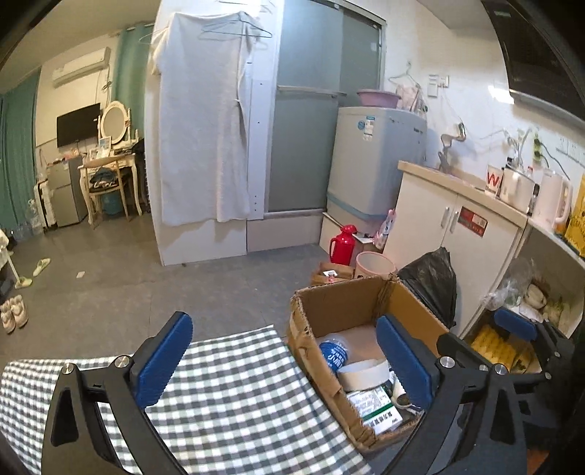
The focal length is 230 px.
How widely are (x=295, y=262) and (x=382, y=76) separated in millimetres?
1683

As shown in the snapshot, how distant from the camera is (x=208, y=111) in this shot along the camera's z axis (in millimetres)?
1000

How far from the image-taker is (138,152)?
6.071 ft

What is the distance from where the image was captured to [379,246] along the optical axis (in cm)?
128.7

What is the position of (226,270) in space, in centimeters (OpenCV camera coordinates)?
(-36.9, 12.8, 141.0)

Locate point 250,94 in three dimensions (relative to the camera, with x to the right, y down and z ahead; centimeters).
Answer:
(-19.2, -91.0, 107.2)

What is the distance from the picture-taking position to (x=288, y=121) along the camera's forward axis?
126.4 centimetres

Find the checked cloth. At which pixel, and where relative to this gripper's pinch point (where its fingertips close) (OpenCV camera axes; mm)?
(226,402), offset (-70, 153, 96)

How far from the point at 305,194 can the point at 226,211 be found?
0.578 metres

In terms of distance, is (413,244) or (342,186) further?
(342,186)

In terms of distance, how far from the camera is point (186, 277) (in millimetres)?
1308

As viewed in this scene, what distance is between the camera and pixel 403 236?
110.5 cm

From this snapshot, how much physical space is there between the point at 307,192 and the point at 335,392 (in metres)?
1.476

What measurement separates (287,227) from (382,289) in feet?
4.089

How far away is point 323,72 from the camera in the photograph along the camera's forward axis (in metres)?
1.152

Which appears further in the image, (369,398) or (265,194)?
(265,194)

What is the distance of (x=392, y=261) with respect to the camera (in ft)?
3.964

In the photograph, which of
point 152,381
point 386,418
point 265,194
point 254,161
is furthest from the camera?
point 265,194
